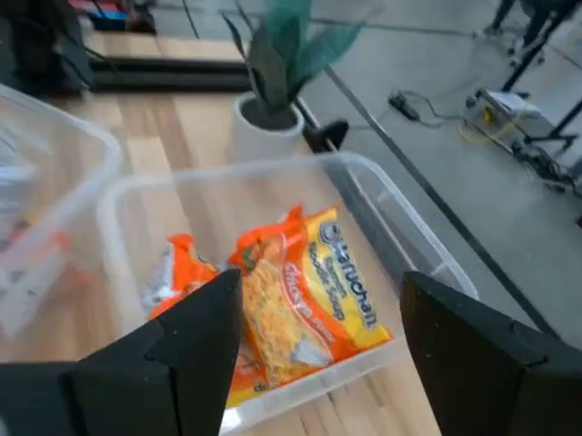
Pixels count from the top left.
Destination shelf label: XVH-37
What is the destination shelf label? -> The destination shelf label is XVH-37.
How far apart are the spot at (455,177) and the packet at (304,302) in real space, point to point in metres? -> I get 2.49 m.
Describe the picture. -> A dark two-fingered gripper is held over a clear plastic bin containing orange and yellow snack packets on a wooden table, with a potted plant behind it.
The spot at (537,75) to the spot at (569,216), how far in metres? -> They're about 1.66 m apart.
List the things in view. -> Clear plastic bins, orange and yellow packets, a potted plant, a wooden table, cables on the floor and dark gripper fingers.
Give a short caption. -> Gripper reaching toward snack packets in a clear bin
